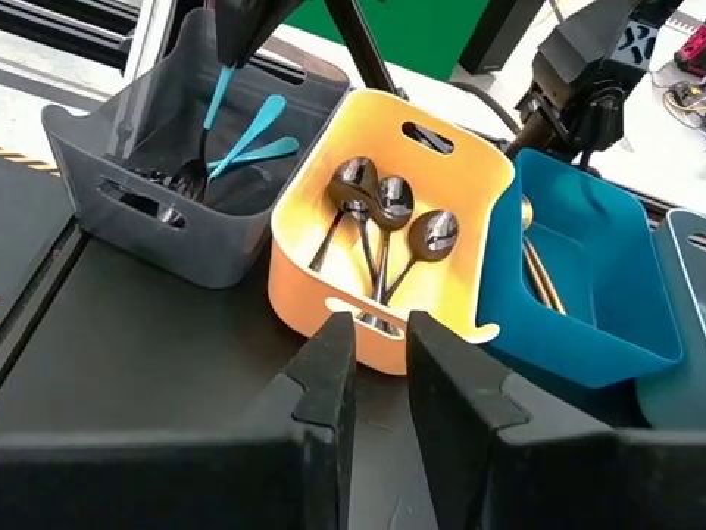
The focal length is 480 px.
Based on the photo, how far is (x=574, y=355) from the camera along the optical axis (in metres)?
0.35

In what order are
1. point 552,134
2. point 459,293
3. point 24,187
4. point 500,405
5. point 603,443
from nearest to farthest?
point 603,443 → point 500,405 → point 459,293 → point 552,134 → point 24,187

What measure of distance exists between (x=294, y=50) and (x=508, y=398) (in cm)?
39.9

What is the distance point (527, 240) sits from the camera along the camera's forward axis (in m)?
0.44

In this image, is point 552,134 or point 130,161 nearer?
point 130,161

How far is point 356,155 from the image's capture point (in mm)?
413

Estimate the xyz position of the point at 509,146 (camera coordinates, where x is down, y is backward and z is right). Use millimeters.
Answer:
(-120, -493, 159)

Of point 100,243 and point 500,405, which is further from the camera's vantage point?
point 100,243

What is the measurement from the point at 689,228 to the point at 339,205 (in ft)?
1.05

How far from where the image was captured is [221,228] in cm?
27.1

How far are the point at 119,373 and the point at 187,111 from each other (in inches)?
9.54

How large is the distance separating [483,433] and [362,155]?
1.207 feet

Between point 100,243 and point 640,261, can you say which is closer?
point 100,243

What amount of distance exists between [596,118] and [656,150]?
9.582ft

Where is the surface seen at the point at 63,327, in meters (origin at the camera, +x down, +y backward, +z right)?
(0.036, -0.269, -0.167)

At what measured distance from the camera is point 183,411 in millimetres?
263

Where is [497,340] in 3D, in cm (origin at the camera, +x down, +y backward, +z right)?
(5.7, -36.2, 10.8)

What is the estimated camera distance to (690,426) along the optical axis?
33.5cm

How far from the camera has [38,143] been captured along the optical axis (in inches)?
51.86

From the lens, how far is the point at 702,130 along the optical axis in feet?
10.76

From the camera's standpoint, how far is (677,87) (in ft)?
11.62

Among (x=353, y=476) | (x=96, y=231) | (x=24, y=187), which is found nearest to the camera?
(x=353, y=476)

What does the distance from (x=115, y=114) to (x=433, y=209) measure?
25.4 centimetres
